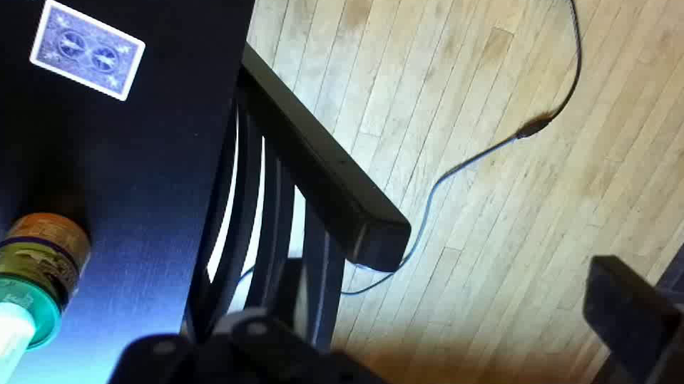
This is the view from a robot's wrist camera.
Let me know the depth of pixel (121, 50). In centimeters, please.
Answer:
51.9
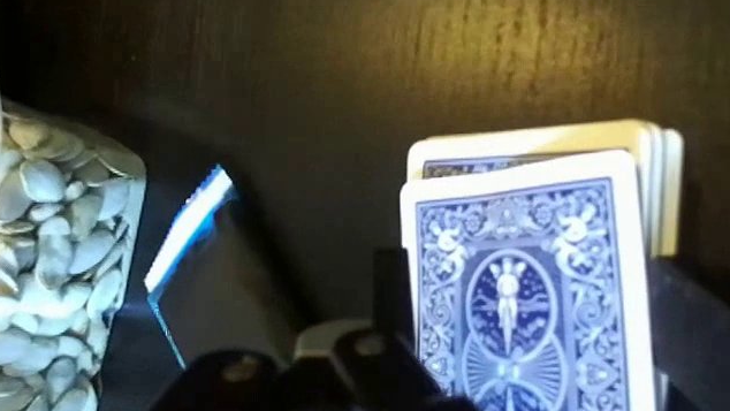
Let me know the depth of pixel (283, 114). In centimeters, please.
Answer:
25.8
